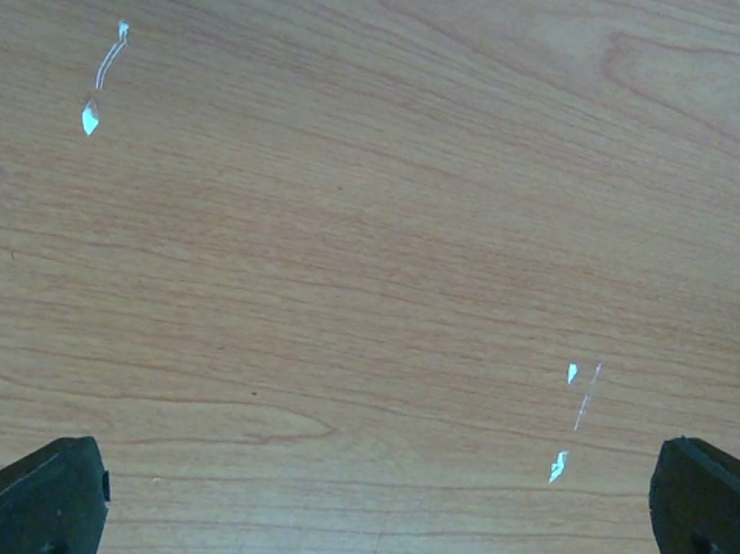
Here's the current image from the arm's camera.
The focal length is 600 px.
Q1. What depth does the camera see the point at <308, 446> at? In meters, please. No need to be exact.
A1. 0.21 m

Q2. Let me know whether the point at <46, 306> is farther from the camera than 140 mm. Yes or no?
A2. yes

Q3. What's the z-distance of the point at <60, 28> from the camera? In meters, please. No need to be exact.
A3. 0.19 m

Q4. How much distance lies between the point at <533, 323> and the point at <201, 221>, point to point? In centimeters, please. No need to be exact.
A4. 14 cm

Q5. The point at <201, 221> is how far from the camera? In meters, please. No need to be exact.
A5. 0.20 m

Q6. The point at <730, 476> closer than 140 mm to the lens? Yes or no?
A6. yes

